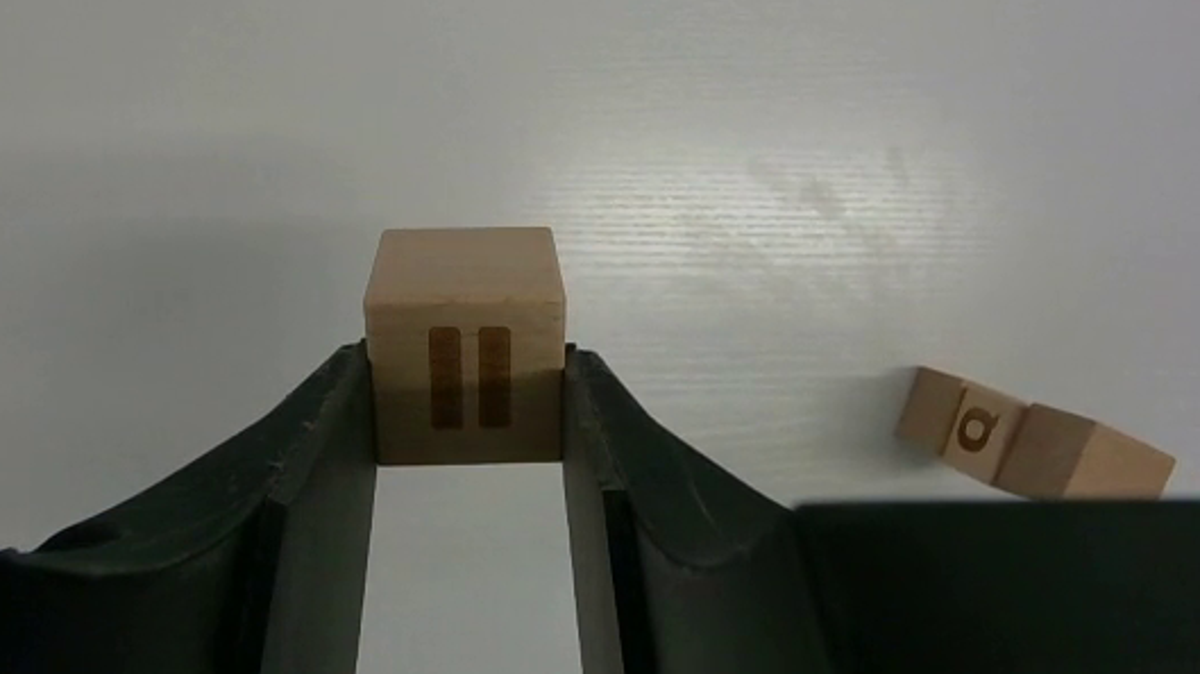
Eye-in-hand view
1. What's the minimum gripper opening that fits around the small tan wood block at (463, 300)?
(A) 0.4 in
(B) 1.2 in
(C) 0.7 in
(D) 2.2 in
B
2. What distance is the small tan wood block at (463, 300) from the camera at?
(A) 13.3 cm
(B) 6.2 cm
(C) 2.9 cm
A
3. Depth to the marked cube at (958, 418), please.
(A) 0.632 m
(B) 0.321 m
B
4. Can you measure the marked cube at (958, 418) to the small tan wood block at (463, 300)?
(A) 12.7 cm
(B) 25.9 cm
B
